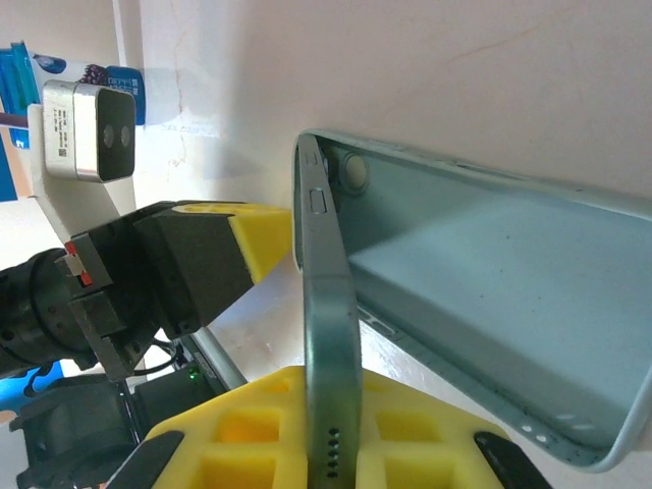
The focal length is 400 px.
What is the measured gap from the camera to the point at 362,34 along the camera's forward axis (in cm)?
15.3

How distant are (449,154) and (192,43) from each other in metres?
0.233

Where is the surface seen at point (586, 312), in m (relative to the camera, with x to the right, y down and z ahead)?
(0.071, 0.018, 0.107)

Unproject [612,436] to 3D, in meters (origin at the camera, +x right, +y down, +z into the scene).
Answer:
(0.078, 0.052, 0.108)

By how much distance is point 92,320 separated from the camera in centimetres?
16.6

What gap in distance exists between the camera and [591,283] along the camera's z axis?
0.344 ft

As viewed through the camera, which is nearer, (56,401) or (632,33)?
(632,33)

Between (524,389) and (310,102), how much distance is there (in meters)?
0.146

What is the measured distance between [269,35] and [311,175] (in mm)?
128

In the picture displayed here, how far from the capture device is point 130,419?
0.341 m

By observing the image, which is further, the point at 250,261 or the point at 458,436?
the point at 250,261

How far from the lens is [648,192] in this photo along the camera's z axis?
91mm

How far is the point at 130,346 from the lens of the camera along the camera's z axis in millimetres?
180

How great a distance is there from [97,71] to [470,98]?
37.5 cm

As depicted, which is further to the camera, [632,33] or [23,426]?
[23,426]

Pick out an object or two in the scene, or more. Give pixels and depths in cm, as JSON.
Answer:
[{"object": "open case", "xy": [479, 276], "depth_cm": 13.2}, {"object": "phone", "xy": [324, 295], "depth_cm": 6.0}]

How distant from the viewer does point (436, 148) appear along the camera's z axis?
0.136m

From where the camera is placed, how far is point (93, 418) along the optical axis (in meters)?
0.327
